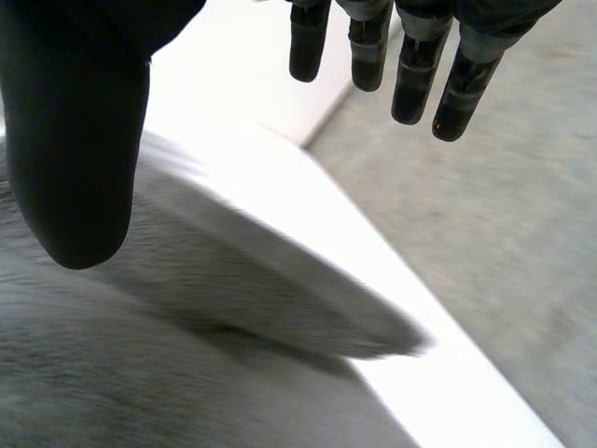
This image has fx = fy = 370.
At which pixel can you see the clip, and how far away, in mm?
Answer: Not in the image
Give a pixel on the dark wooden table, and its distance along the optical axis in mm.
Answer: Not in this picture
How far away does the surface at <265, 47> sit from the point where this was shot?
Answer: 656 millimeters
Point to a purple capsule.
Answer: Can't see any purple capsule
the depth at the surface at <426, 207>?
Answer: 651 millimeters
